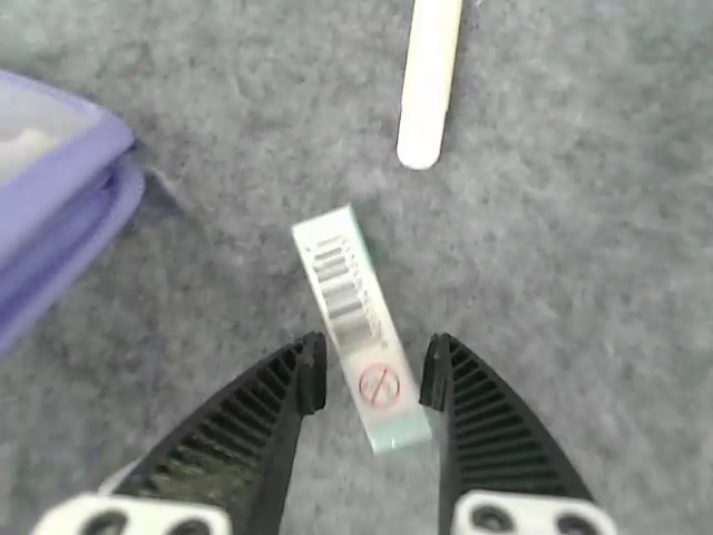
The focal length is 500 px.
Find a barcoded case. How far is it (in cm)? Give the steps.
Pixel: (354, 317)
Endpoints: (319, 216), (405, 446)
Size in the image = sqrt((405 - 319)**2 + (446 - 216)**2) = 246 px
Physical size ~ 6.0 cm
Depth = focal length * physical size / size in the image = 500 * 6.0 / 246 = 12.2 cm
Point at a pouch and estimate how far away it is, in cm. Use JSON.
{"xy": [56, 212], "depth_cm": 9.9}
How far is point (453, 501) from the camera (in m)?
0.080
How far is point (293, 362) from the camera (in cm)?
10.9
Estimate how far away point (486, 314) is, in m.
0.138
